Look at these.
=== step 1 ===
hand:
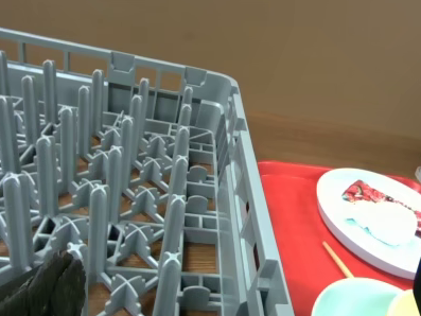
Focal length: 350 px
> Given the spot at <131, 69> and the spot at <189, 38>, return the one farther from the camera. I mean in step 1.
The spot at <189, 38> is the more distant one.
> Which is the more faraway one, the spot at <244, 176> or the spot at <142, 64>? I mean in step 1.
It would be the spot at <142, 64>.
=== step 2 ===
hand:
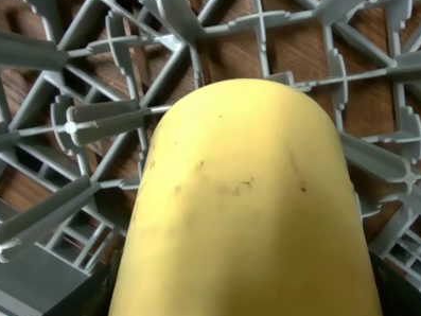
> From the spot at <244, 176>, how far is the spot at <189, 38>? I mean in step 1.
Estimated: 14.2 in.
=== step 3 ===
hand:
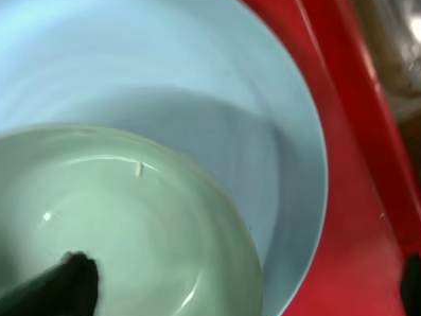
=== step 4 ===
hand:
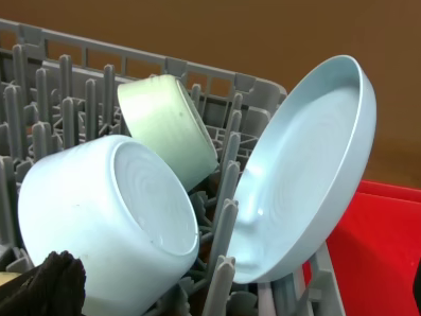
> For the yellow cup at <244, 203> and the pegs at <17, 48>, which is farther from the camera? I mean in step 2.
The pegs sits farther back.
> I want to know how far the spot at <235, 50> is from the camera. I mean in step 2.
7.7 in or so.
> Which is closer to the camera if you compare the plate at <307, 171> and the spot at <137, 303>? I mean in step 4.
I'd say the spot at <137, 303>.
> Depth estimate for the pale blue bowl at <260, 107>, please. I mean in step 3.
Maybe 5.7 in.
